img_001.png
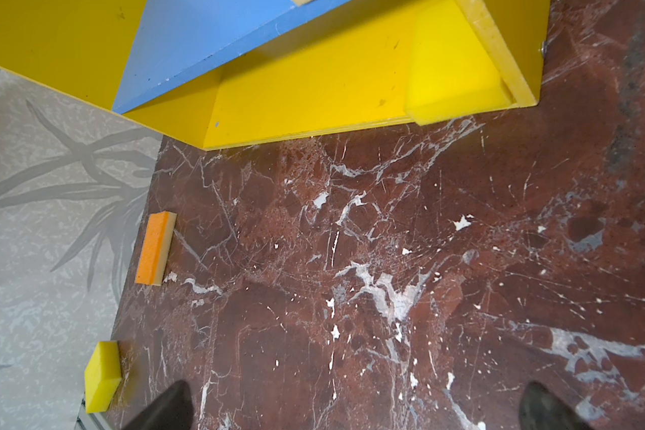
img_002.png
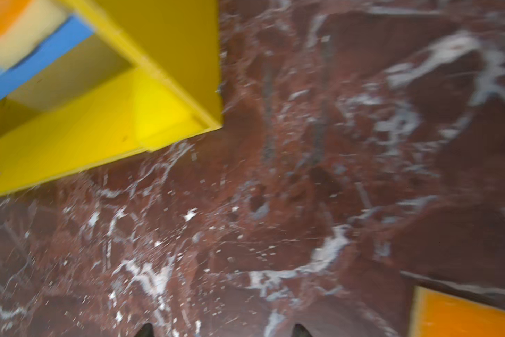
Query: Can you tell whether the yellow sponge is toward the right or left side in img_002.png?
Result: Left.
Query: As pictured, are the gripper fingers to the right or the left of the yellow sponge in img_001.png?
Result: Left.
